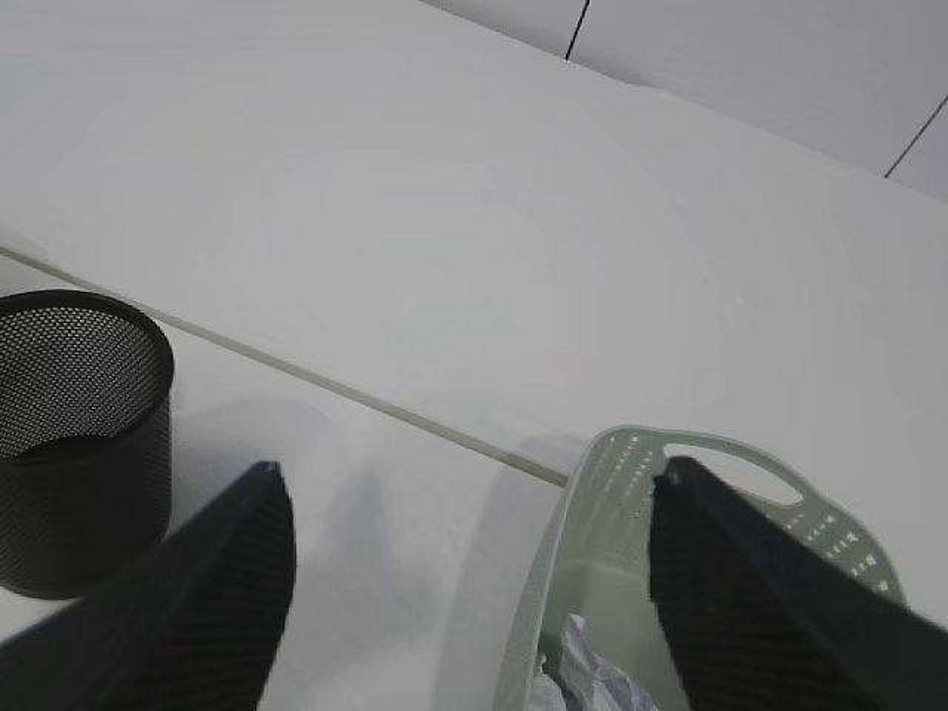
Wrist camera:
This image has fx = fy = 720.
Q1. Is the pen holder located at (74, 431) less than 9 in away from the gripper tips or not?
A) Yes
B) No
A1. B) No

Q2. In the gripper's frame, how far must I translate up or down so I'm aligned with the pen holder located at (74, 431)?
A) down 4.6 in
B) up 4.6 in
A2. A) down 4.6 in

